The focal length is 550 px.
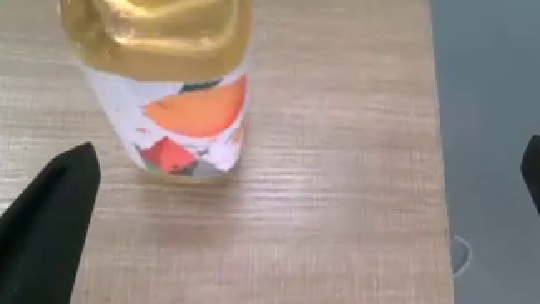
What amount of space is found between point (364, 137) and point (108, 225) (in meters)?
0.153

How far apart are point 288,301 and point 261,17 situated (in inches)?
6.75

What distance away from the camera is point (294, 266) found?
0.952 feet

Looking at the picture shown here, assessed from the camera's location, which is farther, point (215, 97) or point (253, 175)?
point (253, 175)

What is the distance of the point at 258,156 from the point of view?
1.019 ft

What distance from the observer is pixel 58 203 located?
100mm

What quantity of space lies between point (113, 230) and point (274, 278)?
9.0 centimetres

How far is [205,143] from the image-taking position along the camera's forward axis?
23.2 centimetres

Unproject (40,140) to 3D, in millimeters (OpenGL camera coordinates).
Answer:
(-128, 6, -302)

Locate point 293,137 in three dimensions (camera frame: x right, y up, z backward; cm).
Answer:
(1.3, 0.8, -31.6)

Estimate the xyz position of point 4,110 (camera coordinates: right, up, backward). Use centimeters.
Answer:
(-15.0, 2.3, -30.6)

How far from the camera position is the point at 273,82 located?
32.7 centimetres

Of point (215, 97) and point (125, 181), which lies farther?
point (125, 181)

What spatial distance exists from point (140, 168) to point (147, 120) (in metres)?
0.083

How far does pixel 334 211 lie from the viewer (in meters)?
0.303

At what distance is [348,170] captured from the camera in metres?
0.312

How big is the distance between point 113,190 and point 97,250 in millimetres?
34

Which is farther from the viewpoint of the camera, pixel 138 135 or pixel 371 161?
pixel 371 161

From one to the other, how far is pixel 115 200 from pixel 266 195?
0.271 ft

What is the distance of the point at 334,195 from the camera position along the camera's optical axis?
30.6cm

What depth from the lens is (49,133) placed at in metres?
0.305
